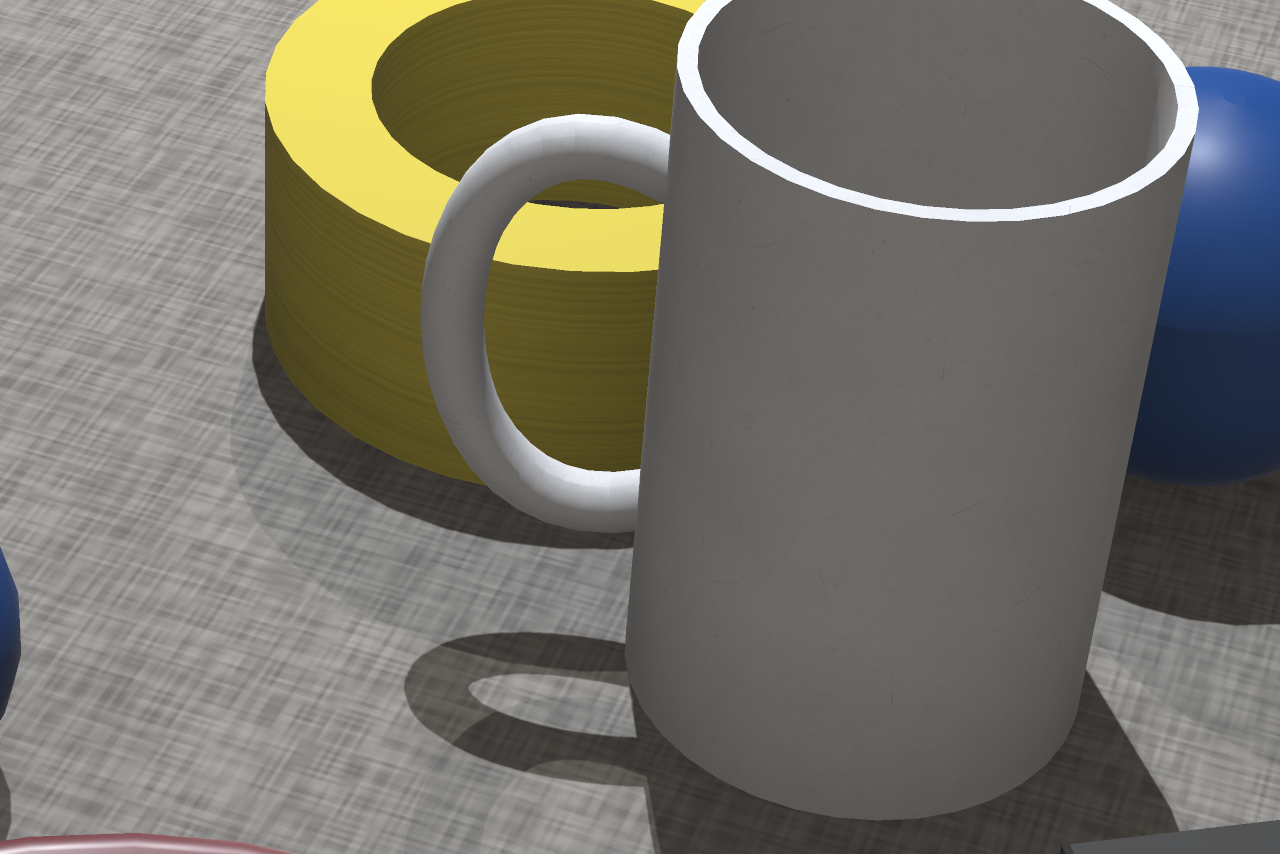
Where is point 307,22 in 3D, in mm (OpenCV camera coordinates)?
(-62, -75, 599)

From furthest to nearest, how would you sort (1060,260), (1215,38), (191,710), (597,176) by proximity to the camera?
(1215,38) → (191,710) → (597,176) → (1060,260)

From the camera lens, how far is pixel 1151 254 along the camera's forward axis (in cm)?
46.4

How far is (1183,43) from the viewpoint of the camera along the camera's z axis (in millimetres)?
713

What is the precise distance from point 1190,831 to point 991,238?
8.5cm

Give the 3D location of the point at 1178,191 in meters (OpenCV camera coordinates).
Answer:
(0.078, -0.034, 0.465)

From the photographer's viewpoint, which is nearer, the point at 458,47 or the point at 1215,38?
the point at 458,47

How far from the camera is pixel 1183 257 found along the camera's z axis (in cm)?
53.6

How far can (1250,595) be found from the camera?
0.560 meters

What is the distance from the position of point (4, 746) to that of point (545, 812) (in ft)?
0.282

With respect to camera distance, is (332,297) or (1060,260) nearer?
(1060,260)

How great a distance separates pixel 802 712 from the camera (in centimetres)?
49.8

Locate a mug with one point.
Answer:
[861,379]

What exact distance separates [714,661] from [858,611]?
3.0 cm

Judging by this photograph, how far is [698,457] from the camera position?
1.592ft

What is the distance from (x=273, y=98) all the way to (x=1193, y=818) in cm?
20.5

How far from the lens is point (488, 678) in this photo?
0.529 m

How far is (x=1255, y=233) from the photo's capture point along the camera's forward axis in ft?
1.755
